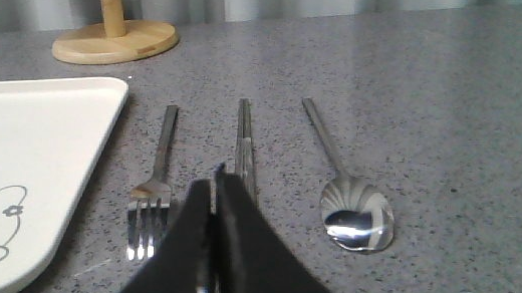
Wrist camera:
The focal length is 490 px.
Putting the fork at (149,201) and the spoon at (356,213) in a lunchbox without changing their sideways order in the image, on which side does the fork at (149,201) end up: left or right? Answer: left
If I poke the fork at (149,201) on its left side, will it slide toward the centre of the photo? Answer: yes
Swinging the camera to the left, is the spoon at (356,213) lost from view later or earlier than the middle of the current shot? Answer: earlier
